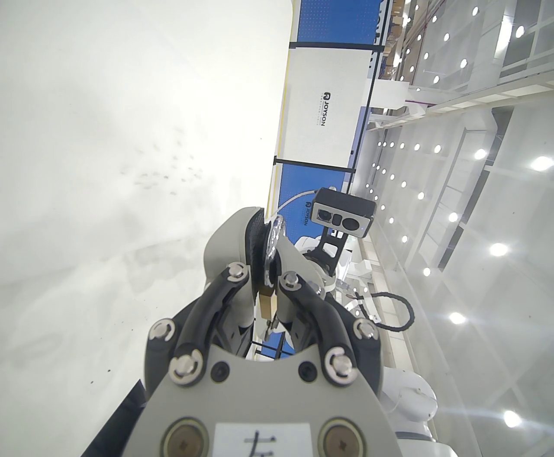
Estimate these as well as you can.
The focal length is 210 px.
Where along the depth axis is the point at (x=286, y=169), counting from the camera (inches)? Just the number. 112.9
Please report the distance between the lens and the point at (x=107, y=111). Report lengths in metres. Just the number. 0.145
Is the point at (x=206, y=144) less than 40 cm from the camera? yes
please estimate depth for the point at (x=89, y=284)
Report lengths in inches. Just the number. 6.6
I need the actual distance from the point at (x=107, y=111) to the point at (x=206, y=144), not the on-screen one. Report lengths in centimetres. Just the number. 14.0
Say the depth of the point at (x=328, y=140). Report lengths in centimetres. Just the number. 256.0
